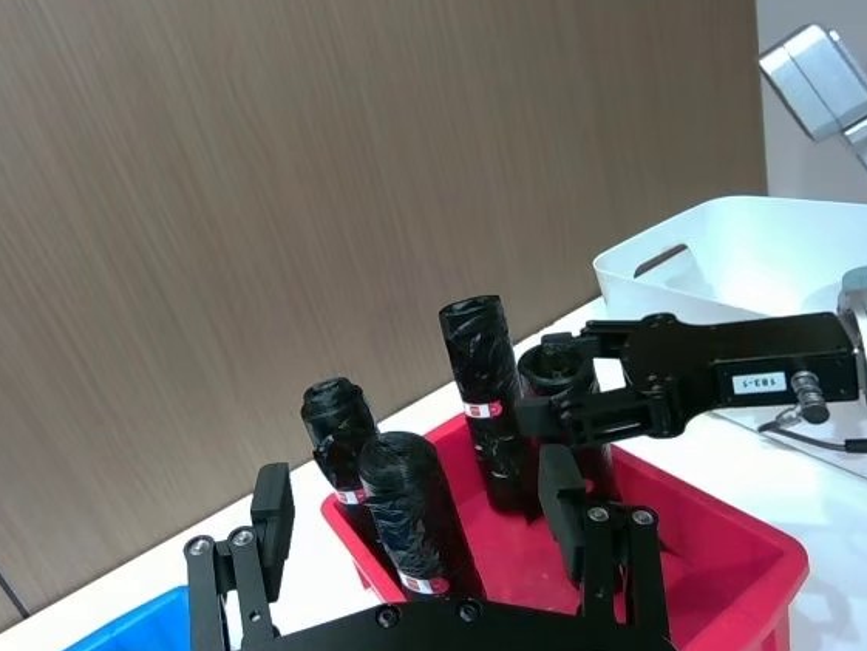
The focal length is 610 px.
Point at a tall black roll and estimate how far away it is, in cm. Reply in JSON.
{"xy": [410, 500], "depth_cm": 28.7}
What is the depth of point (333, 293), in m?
0.587
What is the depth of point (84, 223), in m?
0.478
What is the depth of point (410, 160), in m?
0.599
